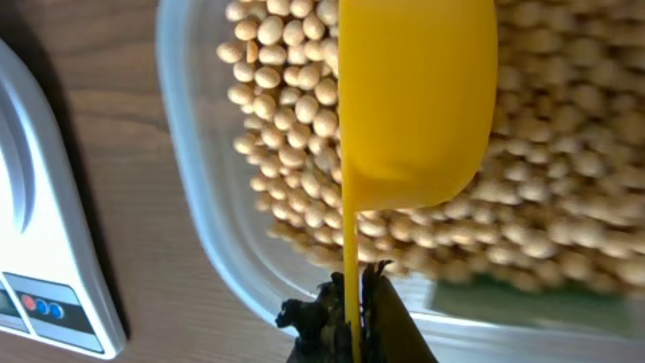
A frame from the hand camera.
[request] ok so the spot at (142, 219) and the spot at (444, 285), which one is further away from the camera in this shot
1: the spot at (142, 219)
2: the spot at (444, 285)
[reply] 1
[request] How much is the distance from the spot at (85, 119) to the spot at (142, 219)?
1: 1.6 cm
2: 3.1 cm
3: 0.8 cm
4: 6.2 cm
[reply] 4
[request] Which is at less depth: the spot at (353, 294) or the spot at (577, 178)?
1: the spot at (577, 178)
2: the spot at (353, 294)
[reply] 2
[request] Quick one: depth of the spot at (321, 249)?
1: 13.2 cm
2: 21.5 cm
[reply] 1
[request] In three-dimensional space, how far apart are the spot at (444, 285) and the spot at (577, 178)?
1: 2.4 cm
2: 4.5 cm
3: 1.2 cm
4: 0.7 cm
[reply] 2
